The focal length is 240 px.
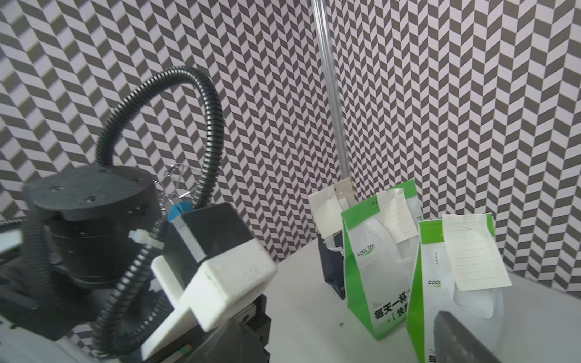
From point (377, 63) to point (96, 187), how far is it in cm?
67.7

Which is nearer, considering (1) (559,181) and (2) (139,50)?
(1) (559,181)

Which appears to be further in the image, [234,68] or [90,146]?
[234,68]

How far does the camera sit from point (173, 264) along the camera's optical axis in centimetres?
11.9

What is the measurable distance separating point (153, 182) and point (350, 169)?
77.5cm

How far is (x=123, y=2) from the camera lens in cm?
54.7

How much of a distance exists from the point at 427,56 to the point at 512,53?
163 millimetres

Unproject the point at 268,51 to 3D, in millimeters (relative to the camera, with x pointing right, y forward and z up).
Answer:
(-55, 705, 347)

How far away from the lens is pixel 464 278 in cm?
30.2

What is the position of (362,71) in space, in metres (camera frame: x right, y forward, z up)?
(0.220, 0.695, 0.304)

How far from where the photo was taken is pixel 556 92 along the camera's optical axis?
358 millimetres

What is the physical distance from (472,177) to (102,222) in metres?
0.65

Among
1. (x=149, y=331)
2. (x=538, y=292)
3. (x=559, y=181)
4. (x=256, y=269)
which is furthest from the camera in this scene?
(x=538, y=292)

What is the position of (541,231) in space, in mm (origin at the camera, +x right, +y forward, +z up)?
(523, 428, -96)

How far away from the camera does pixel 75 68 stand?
0.53 metres

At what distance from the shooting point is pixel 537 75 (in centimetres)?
37.2

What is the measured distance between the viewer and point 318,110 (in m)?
0.82

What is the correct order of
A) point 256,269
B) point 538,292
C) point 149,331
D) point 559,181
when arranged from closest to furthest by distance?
point 256,269 → point 149,331 → point 559,181 → point 538,292

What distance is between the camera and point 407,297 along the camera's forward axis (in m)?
0.47

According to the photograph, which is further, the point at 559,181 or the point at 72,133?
the point at 72,133

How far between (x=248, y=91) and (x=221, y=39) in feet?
0.42

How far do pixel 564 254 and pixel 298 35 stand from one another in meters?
0.82

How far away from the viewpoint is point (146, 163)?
2.049 feet
